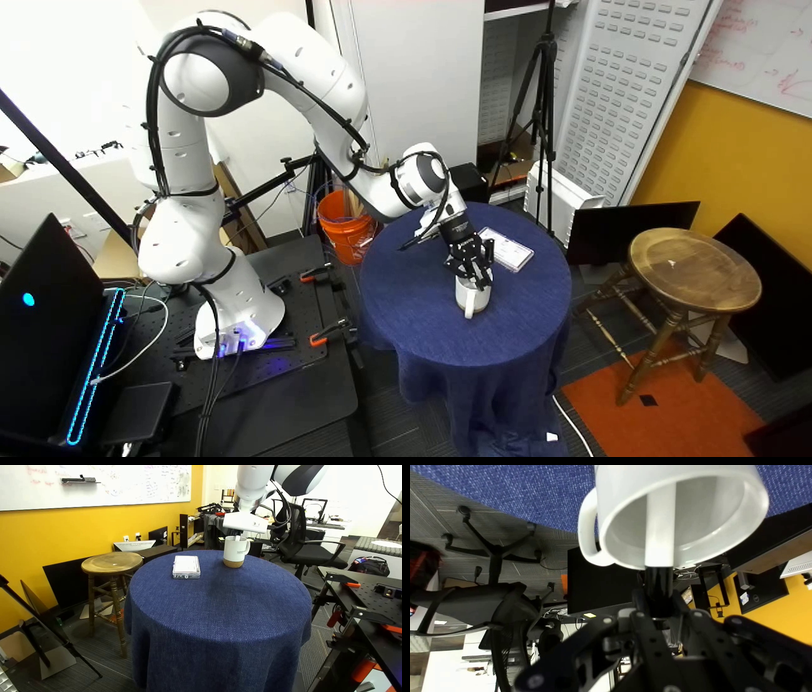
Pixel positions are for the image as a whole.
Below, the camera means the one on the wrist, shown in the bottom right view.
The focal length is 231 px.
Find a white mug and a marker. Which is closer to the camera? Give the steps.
White mug: at (630, 484), depth ≈ 10.2 cm
Marker: at (660, 528), depth ≈ 14.0 cm
Compare the depths: 10.2 < 14.0
Closer: white mug
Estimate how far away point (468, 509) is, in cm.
130.5
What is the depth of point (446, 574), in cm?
198.6
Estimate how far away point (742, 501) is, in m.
0.126
